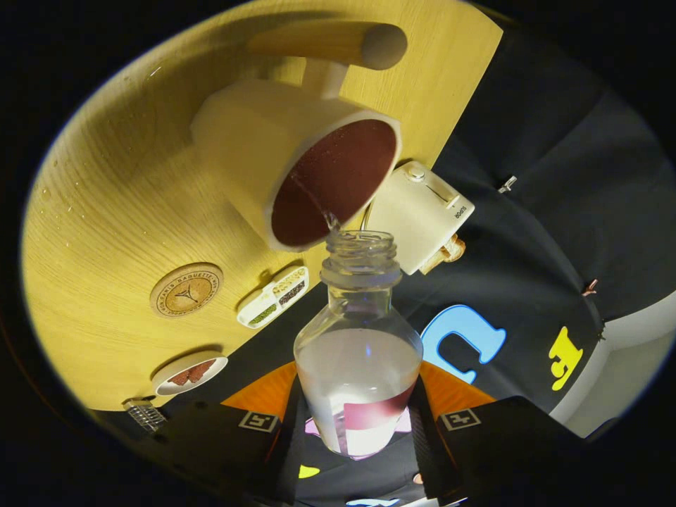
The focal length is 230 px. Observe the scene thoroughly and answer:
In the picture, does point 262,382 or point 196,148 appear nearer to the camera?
point 262,382

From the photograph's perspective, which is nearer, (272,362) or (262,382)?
(262,382)

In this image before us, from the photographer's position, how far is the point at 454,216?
340 millimetres

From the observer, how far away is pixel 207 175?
0.15 metres

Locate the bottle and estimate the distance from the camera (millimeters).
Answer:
(358,338), 88 millimeters

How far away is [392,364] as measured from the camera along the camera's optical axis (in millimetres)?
83

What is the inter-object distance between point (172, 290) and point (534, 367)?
3.575ft

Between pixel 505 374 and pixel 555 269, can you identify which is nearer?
pixel 505 374

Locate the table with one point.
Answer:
(116, 183)

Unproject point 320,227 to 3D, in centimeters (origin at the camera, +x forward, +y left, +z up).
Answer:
(12.7, 1.0, 1.7)

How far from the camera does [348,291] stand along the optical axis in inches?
3.56

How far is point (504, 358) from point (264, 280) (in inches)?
31.85

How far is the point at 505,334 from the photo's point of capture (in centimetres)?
60.1

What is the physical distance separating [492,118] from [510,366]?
44.84 inches

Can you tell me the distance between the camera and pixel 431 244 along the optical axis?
37.4 cm

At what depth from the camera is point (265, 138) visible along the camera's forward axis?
6.7cm

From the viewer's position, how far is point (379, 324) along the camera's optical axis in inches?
3.63

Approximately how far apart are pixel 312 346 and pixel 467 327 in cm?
71.3

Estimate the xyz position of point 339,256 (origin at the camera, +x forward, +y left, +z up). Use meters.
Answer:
(0.092, -0.001, -0.001)

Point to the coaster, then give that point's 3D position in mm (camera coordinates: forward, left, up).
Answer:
[186,289], at (208, 165, -42)

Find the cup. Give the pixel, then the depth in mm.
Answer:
(284, 155), 63 mm
